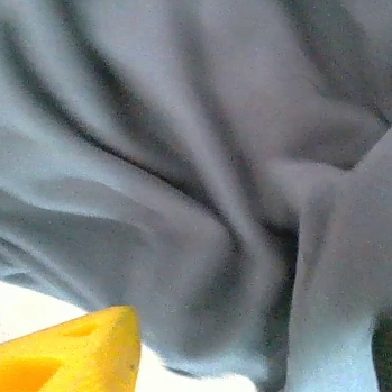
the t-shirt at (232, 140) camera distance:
15.1cm
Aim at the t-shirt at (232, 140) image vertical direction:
Up
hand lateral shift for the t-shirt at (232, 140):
Left: 0.8cm
